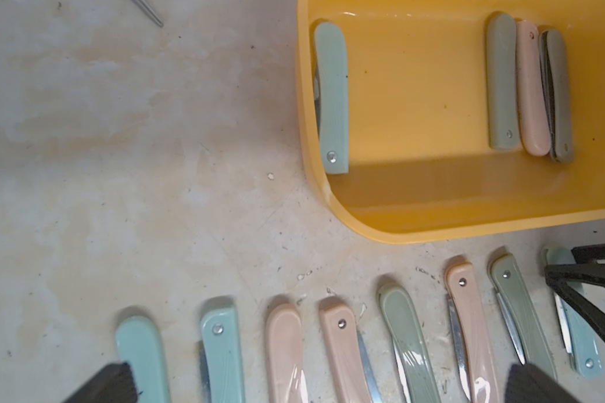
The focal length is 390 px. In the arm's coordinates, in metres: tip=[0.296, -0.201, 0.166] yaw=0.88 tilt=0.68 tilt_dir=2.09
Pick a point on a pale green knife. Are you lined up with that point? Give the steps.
Pale green knife: pixel (332, 96)
Where the gripper would land, going straight down: (233, 271)
Error right in the picture ~ 0.061 m
Error up in the picture ~ 0.105 m
Picture right, in the arm's axes = (cos(yaw), sin(yaw)) = (cos(0.88), sin(0.88)) = (0.637, 0.771)
Picture up, in the arm's axes = (-sin(yaw), cos(yaw)) = (-0.771, 0.637)
Move = error right * picture right + error up * picture up = 0.061 * (0.637, 0.771) + 0.105 * (-0.771, 0.637) = (-0.042, 0.114) m
Goal = tip + move = (0.296, -0.201) + (-0.042, 0.114) = (0.254, -0.087) m
Length of the move = sqrt((-0.042)**2 + 0.114**2) = 0.121 m
Lined up (within 0.02 m)? 0.121 >= 0.02, so no
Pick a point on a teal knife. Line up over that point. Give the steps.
Teal knife: pixel (583, 345)
Where the gripper would land, going straight down: (233, 271)
Error right in the picture ~ 0.255 m
Error up in the picture ~ -0.057 m
Picture right, in the arm's axes = (cos(yaw), sin(yaw)) = (cos(0.88), sin(0.88)) = (0.637, 0.771)
Picture up, in the arm's axes = (-sin(yaw), cos(yaw)) = (-0.771, 0.637)
Move = error right * picture right + error up * picture up = 0.255 * (0.637, 0.771) + (-0.057) * (-0.771, 0.637) = (0.206, 0.160) m
Goal = tip + move = (0.296, -0.201) + (0.206, 0.160) = (0.502, -0.041) m
Length of the move = sqrt(0.206**2 + 0.160**2) = 0.261 m
Lined up to begin with (within 0.02 m)? 0.261 >= 0.02, so no
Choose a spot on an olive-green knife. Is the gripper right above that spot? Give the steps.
Olive-green knife: pixel (500, 81)
Where the gripper would land, going straight down: (233, 271)
Error right in the picture ~ 0.190 m
Error up in the picture ~ 0.123 m
Picture right, in the arm's axes = (cos(yaw), sin(yaw)) = (cos(0.88), sin(0.88)) = (0.637, 0.771)
Picture up, in the arm's axes = (-sin(yaw), cos(yaw)) = (-0.771, 0.637)
Move = error right * picture right + error up * picture up = 0.190 * (0.637, 0.771) + 0.123 * (-0.771, 0.637) = (0.026, 0.225) m
Goal = tip + move = (0.296, -0.201) + (0.026, 0.225) = (0.322, 0.024) m
Length of the move = sqrt(0.026**2 + 0.225**2) = 0.226 m
Lined up (within 0.02 m)? 0.226 >= 0.02, so no
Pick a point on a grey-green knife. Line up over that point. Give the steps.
Grey-green knife: pixel (559, 99)
Where the gripper would land, going straight down: (233, 271)
Error right in the picture ~ 0.239 m
Error up in the picture ~ 0.113 m
Picture right, in the arm's axes = (cos(yaw), sin(yaw)) = (cos(0.88), sin(0.88)) = (0.637, 0.771)
Picture up, in the arm's axes = (-sin(yaw), cos(yaw)) = (-0.771, 0.637)
Move = error right * picture right + error up * picture up = 0.239 * (0.637, 0.771) + 0.113 * (-0.771, 0.637) = (0.065, 0.256) m
Goal = tip + move = (0.296, -0.201) + (0.065, 0.256) = (0.361, 0.055) m
Length of the move = sqrt(0.065**2 + 0.256**2) = 0.264 m
Lined up to begin with (within 0.02 m)? 0.264 >= 0.02, so no
